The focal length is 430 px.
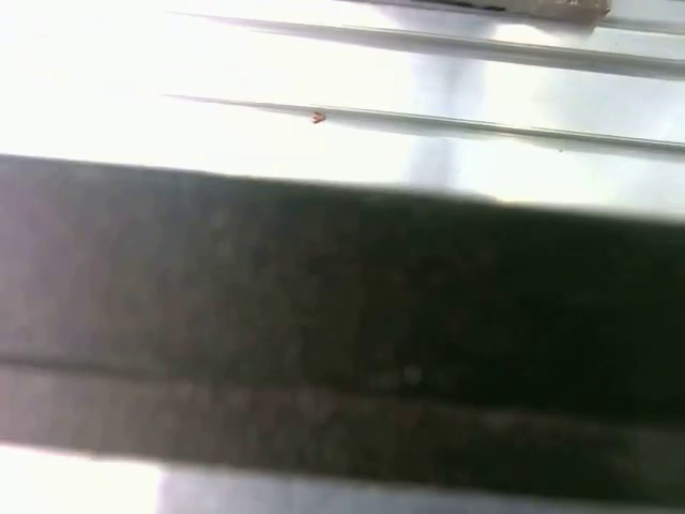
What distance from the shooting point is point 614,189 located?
19.1 cm

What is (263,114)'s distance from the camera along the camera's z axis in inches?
7.74

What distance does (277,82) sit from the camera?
0.644ft

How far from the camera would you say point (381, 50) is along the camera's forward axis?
0.648 ft

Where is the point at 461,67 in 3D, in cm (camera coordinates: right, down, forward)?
(5.7, -9.0, 19.7)

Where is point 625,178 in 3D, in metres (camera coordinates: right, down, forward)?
(0.130, -0.038, 0.191)

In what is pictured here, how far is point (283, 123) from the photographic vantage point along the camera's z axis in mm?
196

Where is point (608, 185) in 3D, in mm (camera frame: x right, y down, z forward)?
(122, -34, 191)

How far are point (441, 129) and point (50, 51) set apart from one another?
0.18 m

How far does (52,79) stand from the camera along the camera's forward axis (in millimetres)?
195

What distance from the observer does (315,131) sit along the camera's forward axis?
0.643 feet

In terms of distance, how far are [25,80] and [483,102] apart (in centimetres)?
21.2

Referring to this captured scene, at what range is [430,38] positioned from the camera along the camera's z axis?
0.650 ft

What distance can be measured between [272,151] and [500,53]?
0.382 ft

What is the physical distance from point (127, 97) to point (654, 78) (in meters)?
0.25

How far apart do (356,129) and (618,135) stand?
121 millimetres

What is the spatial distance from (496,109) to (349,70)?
0.07 m

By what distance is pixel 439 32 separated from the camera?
0.650 ft
